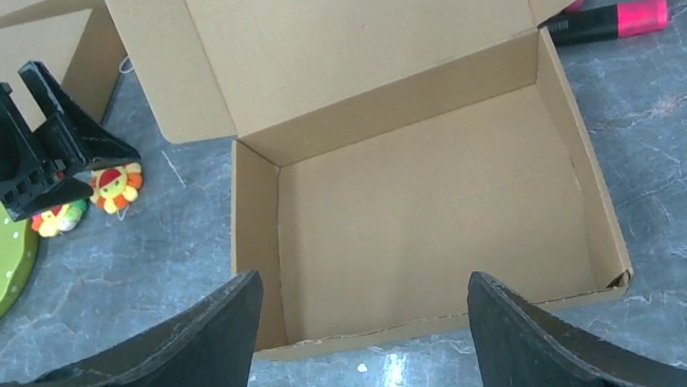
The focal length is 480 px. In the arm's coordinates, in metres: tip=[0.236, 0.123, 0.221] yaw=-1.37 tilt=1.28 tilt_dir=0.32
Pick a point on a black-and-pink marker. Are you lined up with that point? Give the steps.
Black-and-pink marker: at (624, 20)
Going straight down, the gripper lands at: (483, 351)
Offset right in the picture ≈ 0.131 m
Offset up in the picture ≈ 0.229 m
Picture right, in the arm's axes = (cos(yaw), sin(yaw)) = (cos(-1.37), sin(-1.37)) = (0.199, -0.980)
Picture up, in the arm's axes = (-sin(yaw), cos(yaw)) = (0.980, 0.199)
Move = offset right × picture right + offset up × picture up = 0.131 × (0.199, -0.980) + 0.229 × (0.980, 0.199) = (0.250, -0.083) m
Goal = tip + move = (0.236, 0.123) + (0.250, -0.083) = (0.486, 0.040) m
Length of the move = √(0.250² + (-0.083)²) = 0.263 m
Lined up (within 0.02 m)? 0.263 ≥ 0.02, so no
